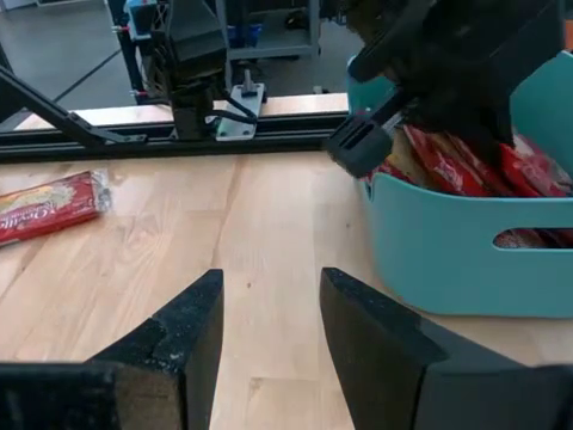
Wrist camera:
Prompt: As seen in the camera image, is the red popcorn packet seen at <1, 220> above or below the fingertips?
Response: above

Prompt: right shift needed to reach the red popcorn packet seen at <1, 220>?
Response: nope

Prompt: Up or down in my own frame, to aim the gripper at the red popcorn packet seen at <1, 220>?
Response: down

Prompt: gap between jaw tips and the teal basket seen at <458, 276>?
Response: around 18.6 centimetres

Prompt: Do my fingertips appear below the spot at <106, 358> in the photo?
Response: nope

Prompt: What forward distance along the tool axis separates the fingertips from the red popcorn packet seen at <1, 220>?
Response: around 29.7 centimetres

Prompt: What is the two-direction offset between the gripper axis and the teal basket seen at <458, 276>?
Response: 13.0 centimetres to the right, then 6.4 centimetres down

